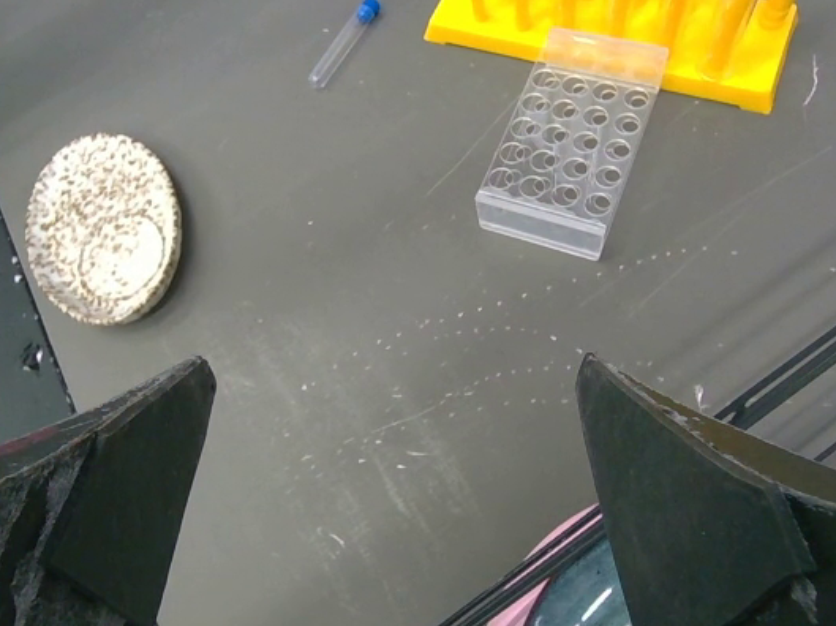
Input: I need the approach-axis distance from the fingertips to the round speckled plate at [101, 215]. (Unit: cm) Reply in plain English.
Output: The remaining forward travel before the fingers are even with the round speckled plate at [101, 215] is 24.8 cm.
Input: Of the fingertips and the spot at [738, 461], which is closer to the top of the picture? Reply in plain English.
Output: The fingertips are nearer the top of the picture than the spot at [738, 461].
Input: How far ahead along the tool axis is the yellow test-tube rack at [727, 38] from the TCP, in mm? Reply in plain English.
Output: The fingertips would draw even with the yellow test-tube rack at [727, 38] after a forward move of 262 mm.
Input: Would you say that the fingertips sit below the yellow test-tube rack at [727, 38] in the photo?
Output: Yes.
